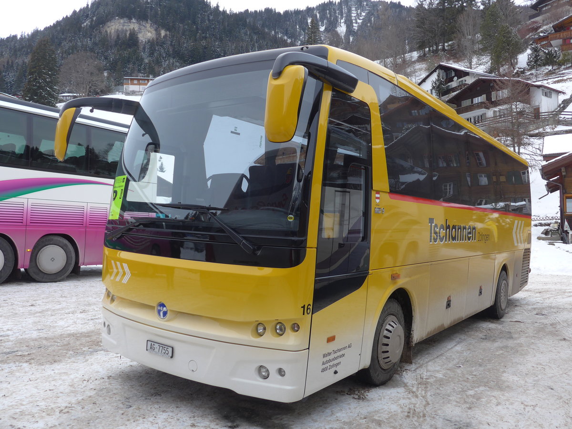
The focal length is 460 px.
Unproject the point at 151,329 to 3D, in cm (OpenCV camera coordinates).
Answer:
(-111, 95, 382)

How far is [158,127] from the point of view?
4203 mm

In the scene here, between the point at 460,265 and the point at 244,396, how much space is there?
3.67 meters

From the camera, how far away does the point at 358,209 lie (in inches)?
160

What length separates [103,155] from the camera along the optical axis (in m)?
11.7

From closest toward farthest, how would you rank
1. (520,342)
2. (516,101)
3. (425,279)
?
1. (425,279)
2. (520,342)
3. (516,101)

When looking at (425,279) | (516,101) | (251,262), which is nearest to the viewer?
(251,262)

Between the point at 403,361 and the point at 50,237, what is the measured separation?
8.62 metres

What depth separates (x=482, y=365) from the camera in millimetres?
5492

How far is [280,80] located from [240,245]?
1.20 meters

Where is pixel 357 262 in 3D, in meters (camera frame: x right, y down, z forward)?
(0.62, 0.42, 4.02)

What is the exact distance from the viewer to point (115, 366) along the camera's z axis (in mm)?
4801

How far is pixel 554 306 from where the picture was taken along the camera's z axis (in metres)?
9.48

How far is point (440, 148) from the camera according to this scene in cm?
590

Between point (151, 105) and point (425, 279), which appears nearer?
point (151, 105)

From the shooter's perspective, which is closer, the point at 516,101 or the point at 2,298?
the point at 2,298

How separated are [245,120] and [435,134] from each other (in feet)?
10.0

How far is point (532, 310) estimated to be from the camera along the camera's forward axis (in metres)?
9.24

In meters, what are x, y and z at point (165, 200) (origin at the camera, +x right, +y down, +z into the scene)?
(-1.01, -0.11, 3.87)

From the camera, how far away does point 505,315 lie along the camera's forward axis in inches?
347

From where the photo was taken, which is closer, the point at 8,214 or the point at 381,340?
the point at 381,340

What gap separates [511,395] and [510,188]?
18.1ft

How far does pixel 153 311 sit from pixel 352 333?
5.58 feet
